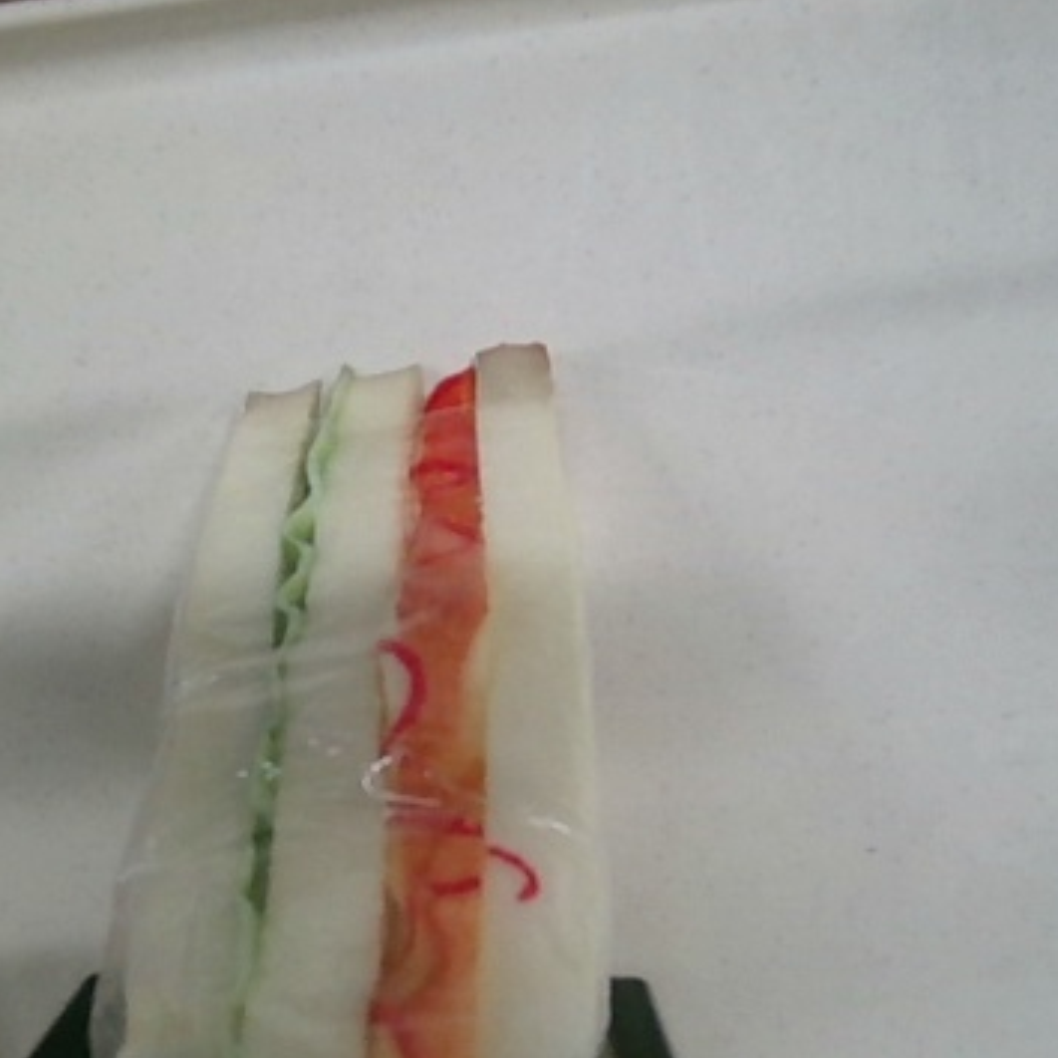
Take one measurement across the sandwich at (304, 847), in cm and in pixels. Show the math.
Actual span ≈ 5.3 cm
Edges: (132, 847), (599, 847)
Span in the image = 599 − 132 = 467 px
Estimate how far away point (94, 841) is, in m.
0.189
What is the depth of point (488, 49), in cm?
17.5
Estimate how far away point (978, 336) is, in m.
0.180
